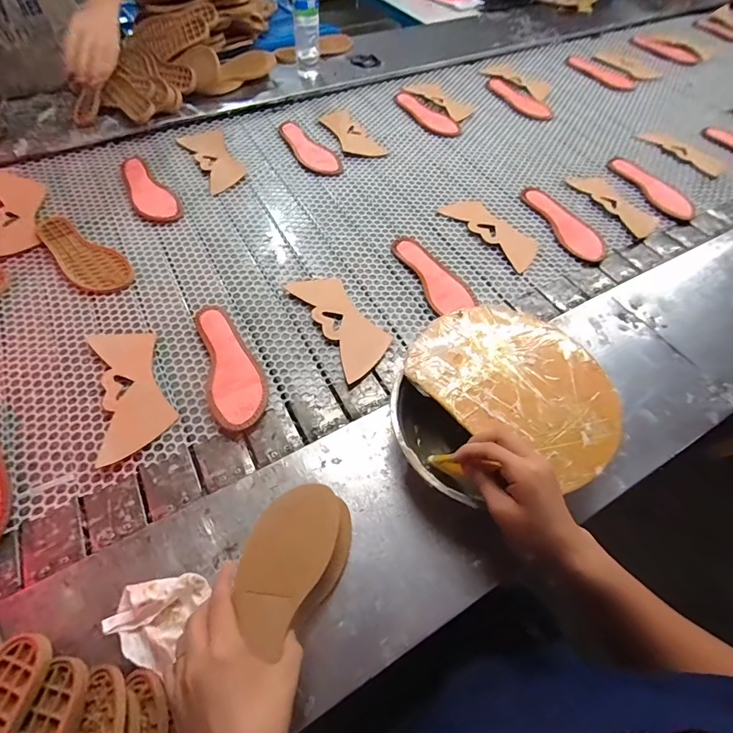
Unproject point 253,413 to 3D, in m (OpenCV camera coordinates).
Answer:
(-0.148, 0.061, 0.527)

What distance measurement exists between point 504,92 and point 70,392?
1176mm

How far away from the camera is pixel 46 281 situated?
0.661 meters

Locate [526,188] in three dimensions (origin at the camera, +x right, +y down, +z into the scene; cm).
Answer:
(33.2, -37.0, 83.7)

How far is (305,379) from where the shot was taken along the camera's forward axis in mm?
577

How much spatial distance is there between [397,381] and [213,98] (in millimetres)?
886

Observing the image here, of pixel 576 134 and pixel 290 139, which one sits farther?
pixel 576 134

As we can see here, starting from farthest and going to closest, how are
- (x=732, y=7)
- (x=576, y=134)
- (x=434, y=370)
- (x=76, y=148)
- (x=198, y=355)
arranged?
(x=732, y=7) → (x=576, y=134) → (x=76, y=148) → (x=198, y=355) → (x=434, y=370)

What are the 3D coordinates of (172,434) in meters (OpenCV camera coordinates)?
(-0.251, 0.088, 0.520)

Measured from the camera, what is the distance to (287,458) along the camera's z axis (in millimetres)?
486

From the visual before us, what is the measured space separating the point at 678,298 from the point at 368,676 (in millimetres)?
698

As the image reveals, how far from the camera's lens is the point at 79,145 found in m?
0.841

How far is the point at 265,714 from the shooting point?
0.281 metres

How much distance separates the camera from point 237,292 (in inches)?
25.98

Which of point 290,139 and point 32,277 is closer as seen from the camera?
point 32,277

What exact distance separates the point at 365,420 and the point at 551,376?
23.2 centimetres

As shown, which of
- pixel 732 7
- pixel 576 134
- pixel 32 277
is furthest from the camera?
pixel 732 7

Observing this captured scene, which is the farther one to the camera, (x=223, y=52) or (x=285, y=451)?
(x=223, y=52)

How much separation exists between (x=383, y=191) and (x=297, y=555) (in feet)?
2.269

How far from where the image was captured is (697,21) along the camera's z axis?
1.340 meters

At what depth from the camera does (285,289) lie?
26.11 inches

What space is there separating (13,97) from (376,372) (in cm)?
101.6

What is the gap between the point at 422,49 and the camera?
1111mm
